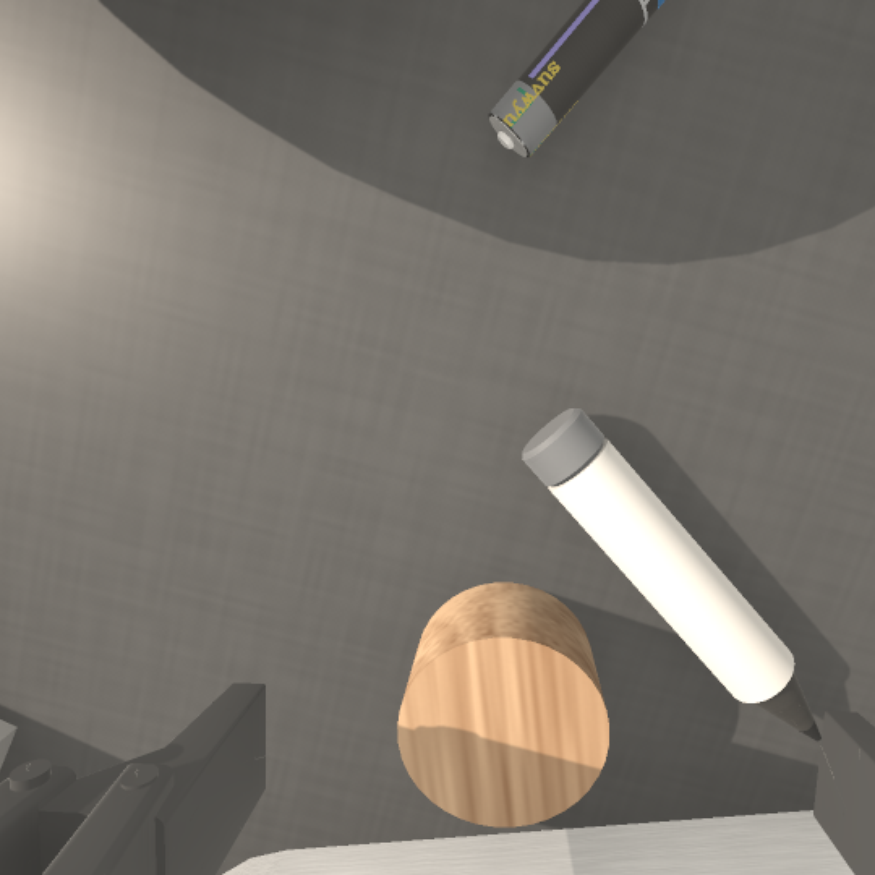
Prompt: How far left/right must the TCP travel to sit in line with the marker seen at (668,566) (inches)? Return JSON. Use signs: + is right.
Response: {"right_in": 1.0}

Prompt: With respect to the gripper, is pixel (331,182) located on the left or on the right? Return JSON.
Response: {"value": "left"}

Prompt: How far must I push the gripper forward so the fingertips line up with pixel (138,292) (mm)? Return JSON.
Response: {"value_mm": 18}

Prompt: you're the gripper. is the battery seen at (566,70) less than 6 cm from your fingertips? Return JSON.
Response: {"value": false}

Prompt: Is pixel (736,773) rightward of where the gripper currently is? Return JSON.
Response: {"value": true}

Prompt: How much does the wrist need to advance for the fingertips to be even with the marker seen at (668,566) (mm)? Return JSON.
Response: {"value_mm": 6}

